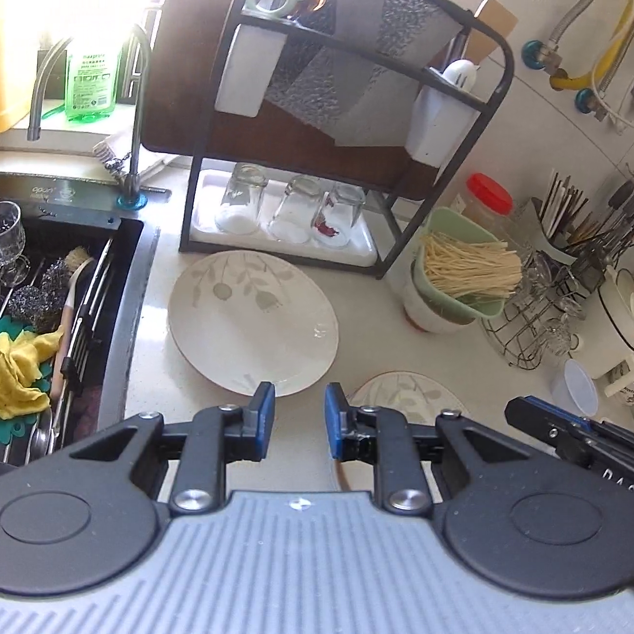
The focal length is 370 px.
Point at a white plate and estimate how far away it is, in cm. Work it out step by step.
Position in the image: (249, 320)
Opposite edges: (172, 292), (334, 355)
Apparent size = sqrt((334 - 172)**2 + (355 - 292)**2) = 174 px
Physical size ~ 18.7 cm
Distance = focal length * physical size / apparent size = 370 * 18.7 / 174 = 39.8 cm
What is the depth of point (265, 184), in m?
0.461
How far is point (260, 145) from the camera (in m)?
0.440
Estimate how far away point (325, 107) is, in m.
0.341
